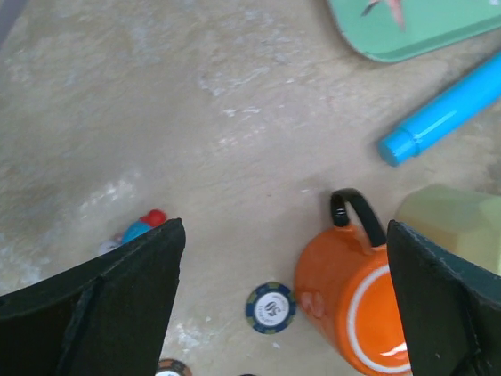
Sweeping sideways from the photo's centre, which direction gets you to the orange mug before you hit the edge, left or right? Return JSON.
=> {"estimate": "right"}
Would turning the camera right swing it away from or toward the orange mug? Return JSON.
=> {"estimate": "toward"}
